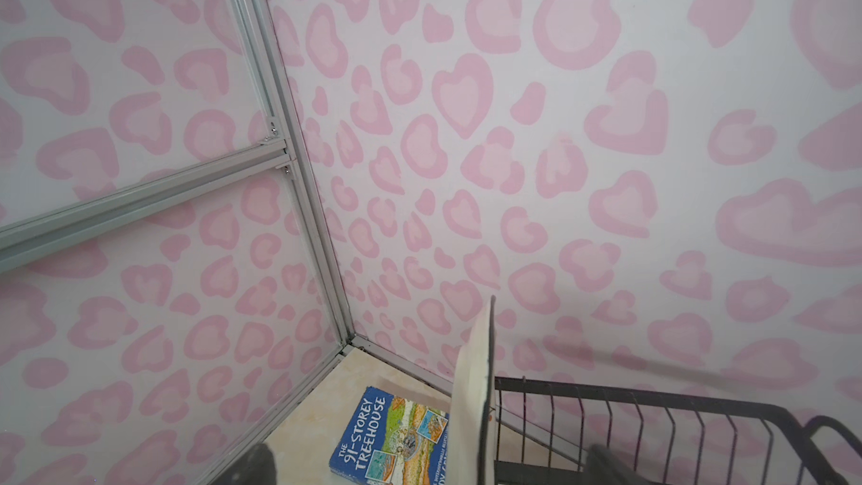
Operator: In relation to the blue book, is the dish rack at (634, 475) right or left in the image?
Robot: right
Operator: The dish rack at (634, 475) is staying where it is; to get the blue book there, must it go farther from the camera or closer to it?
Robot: closer
